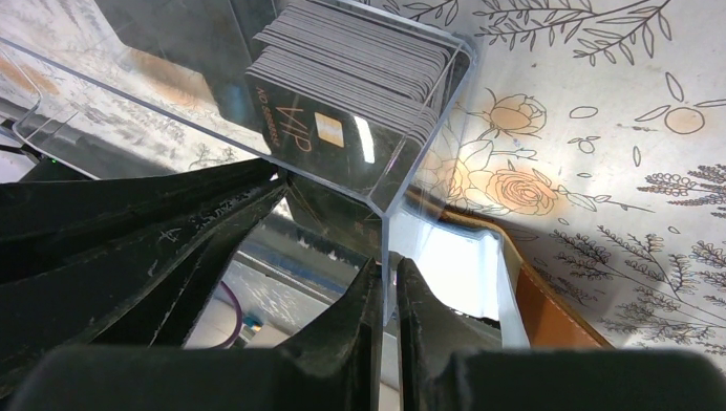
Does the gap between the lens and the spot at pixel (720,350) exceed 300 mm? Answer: No
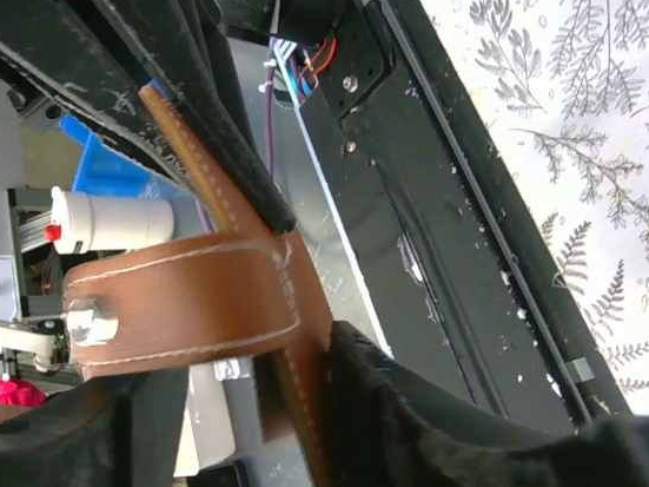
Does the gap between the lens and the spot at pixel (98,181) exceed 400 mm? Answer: Yes
